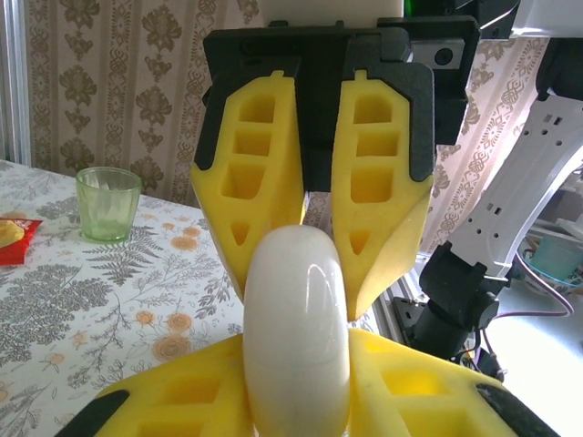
- the glossy white round disc at pixel column 296, row 329 range from camera: 0.06m
- point column 112, row 332/the green cup at pixel column 107, row 203 closer to camera: point column 112, row 332
- the glossy white round disc at pixel column 296, row 329 / point column 28, row 343 distance: 0.39m
- dist point column 112, row 332 to the red snack packet at pixel column 11, row 235: 0.20m
- straight-line distance the green cup at pixel column 107, row 203 to point column 334, row 89: 0.44m
- estimated depth of the red snack packet at pixel column 11, row 235: 0.44m
